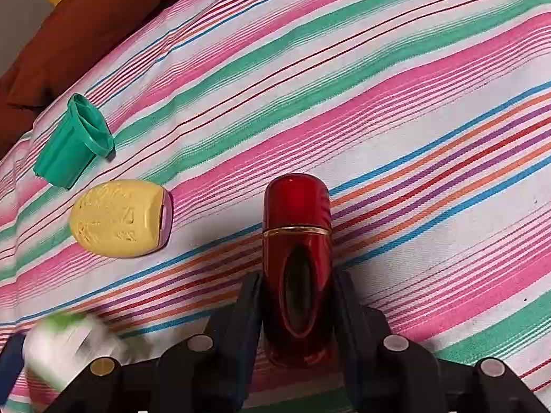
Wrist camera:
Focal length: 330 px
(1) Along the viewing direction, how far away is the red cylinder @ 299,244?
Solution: about 0.11 m
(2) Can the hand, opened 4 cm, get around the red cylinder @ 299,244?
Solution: yep
